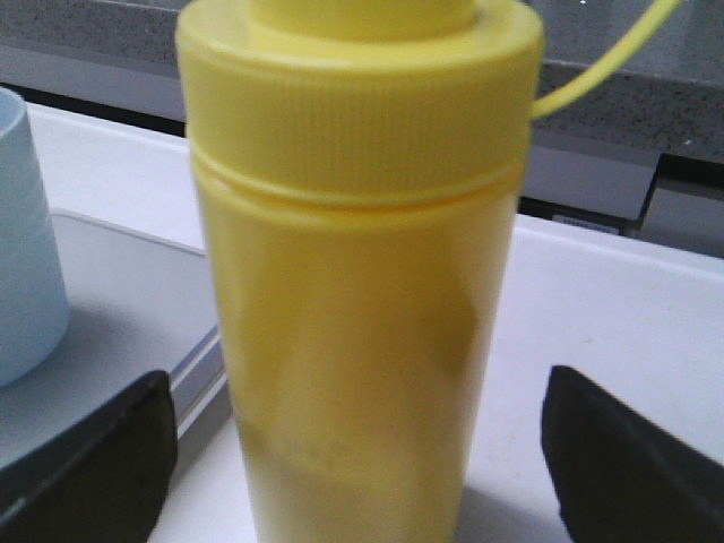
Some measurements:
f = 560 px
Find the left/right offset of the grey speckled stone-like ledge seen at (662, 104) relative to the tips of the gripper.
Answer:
right 149 millimetres
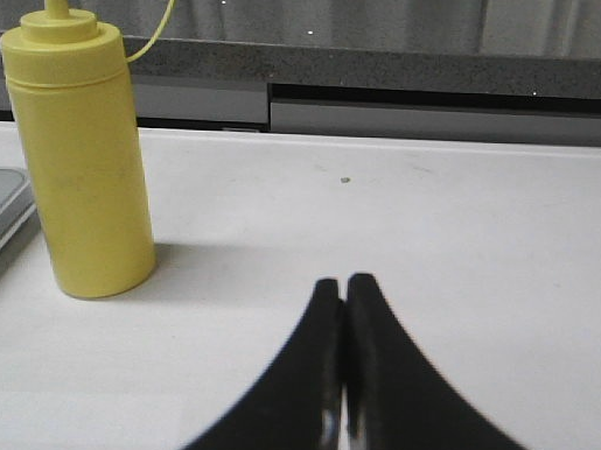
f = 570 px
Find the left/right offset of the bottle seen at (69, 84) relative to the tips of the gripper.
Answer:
left 145 millimetres
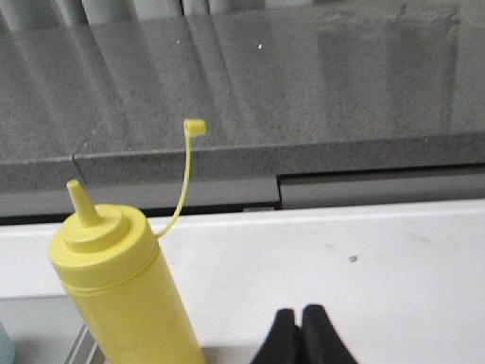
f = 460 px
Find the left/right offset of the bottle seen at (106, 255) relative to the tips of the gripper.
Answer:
left 115 millimetres
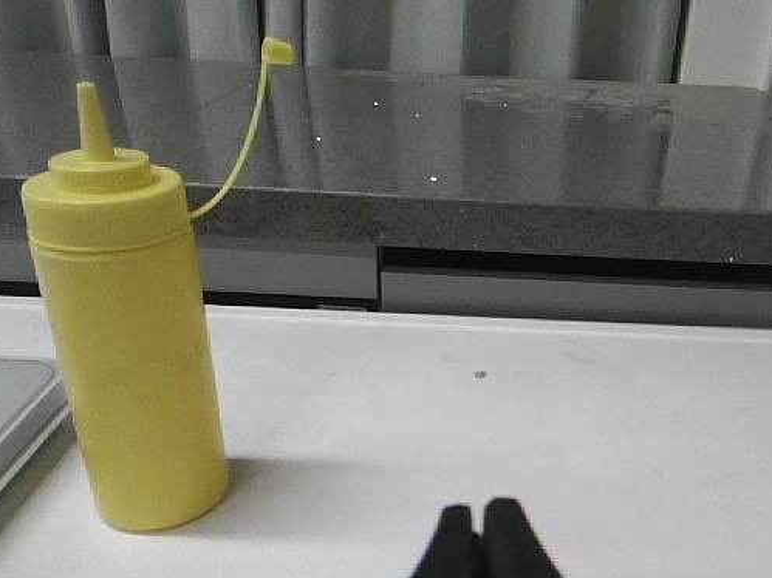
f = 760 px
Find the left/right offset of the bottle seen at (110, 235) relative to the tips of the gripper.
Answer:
left 146 millimetres
